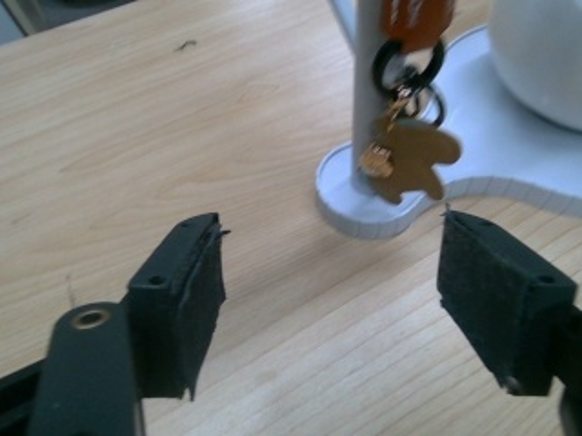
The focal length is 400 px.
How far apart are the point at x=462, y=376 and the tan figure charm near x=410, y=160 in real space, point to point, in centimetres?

Straight line: 9.6 centimetres.

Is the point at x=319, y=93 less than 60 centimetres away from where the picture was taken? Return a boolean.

true

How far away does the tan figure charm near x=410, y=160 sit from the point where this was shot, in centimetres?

It's 17.0 centimetres away.

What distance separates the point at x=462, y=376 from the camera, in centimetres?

That's 16.9 centimetres.

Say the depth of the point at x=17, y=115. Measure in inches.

The depth is 11.3 inches.

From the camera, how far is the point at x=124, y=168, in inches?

About 9.8 inches from the camera.

